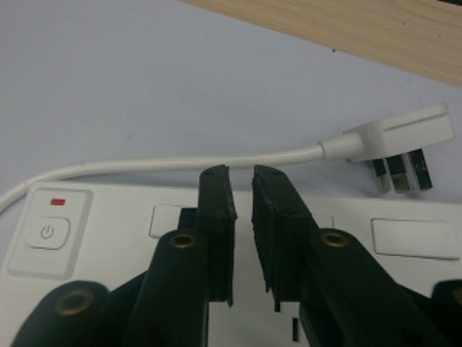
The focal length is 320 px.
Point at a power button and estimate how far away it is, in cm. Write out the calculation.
Location: (48, 233)
Edge pixels: (48, 217), (48, 249)
Size in pixels = 249 - 217 = 32 px
Physical size ≈ 1.4 cm
Depth = focal length * physical size / size in pixels = 320 * 1.4 / 32 = 14.0 cm
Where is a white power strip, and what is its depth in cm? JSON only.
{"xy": [91, 226], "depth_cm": 13.3}
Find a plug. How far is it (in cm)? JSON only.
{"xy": [389, 140], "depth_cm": 12.7}
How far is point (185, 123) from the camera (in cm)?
18.1
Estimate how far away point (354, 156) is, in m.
0.143
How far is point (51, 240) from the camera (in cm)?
13.1
